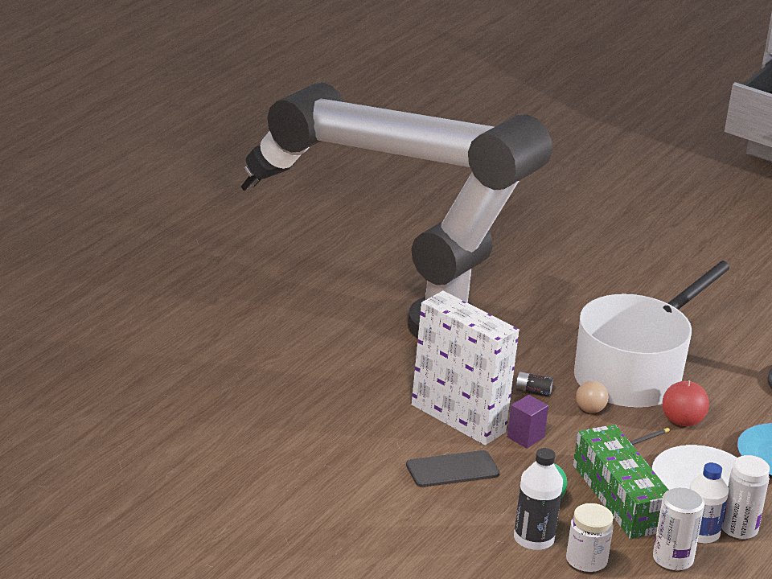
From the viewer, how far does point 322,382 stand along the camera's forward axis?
3.862 meters

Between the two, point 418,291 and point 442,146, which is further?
point 418,291

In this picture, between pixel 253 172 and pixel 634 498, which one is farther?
pixel 253 172

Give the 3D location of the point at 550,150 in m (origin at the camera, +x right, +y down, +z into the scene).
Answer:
(0.286, -0.241, 3.793)

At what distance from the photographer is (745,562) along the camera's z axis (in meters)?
3.510

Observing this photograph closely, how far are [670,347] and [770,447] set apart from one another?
0.297 meters

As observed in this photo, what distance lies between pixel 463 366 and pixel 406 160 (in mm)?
996

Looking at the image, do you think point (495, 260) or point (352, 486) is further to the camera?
point (495, 260)

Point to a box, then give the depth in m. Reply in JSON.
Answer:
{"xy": [464, 367], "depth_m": 3.699}

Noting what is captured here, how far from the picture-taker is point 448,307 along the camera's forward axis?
3.704 m

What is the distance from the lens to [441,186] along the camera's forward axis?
4.520 meters

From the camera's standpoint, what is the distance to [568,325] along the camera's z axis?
4.089 metres

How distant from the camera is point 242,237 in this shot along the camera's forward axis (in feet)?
14.031

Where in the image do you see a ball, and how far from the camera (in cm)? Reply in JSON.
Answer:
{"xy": [592, 396], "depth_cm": 380.8}

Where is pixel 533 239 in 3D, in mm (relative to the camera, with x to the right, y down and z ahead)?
(295, -100, 4359)

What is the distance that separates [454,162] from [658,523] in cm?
76.7

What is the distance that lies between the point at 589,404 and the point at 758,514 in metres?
0.405

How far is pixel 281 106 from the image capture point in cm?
402.4

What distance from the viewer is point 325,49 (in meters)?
5.045
